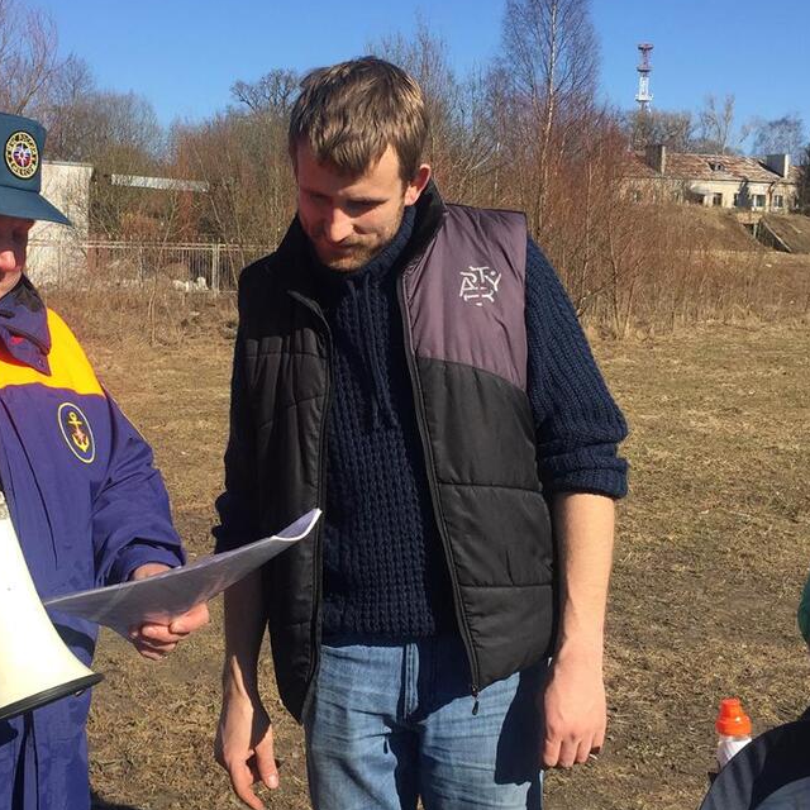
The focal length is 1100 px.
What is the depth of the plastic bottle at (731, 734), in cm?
298.8
